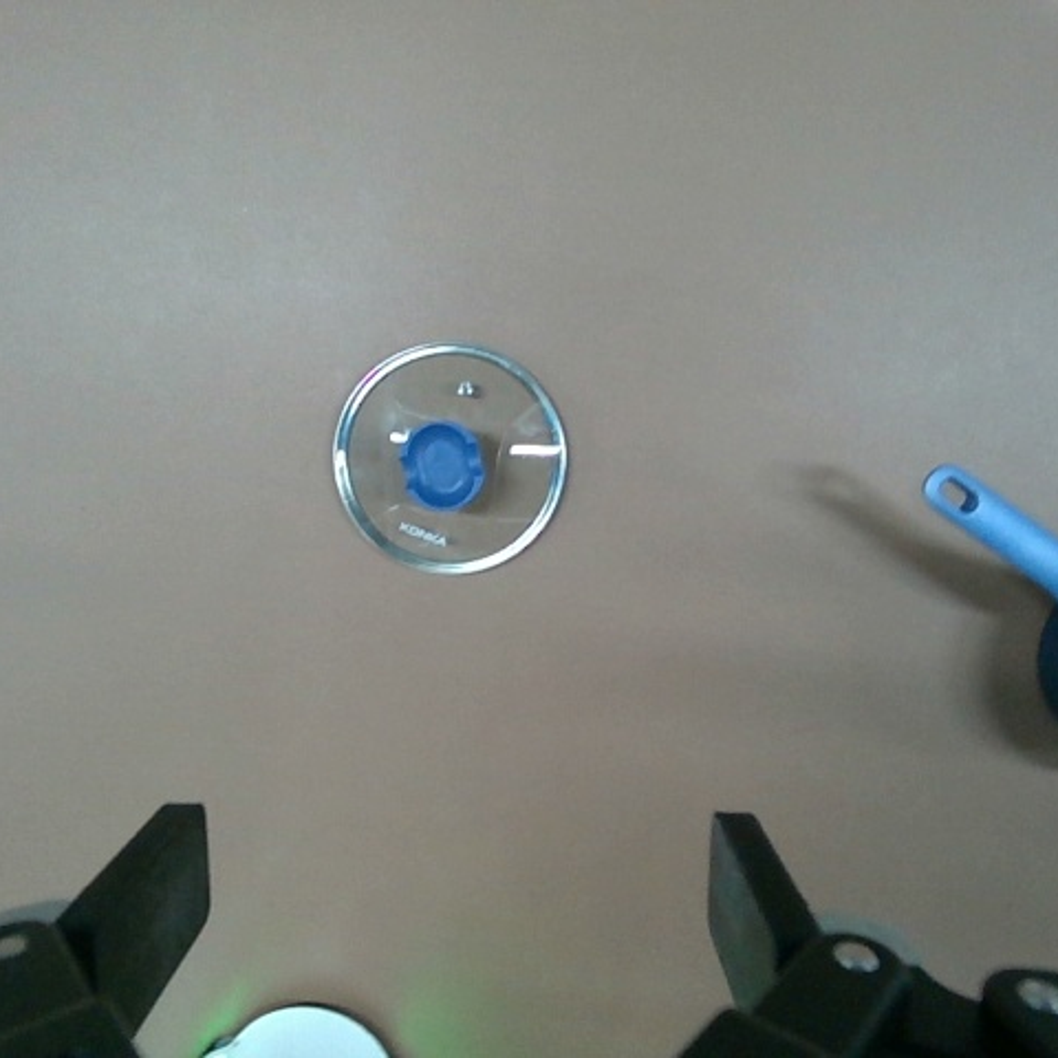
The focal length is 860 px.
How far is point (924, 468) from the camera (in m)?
0.63
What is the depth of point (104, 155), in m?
0.61
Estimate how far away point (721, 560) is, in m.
0.65
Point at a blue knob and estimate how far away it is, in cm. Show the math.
Pixel: (441, 457)
Edges: (443, 422), (443, 510)
Apparent size = 510 − 422 = 88 px
Physical size ≈ 6.1 cm
Depth = focal length × physical size / apparent size = 860 × 6.1 / 88 = 59.6 cm
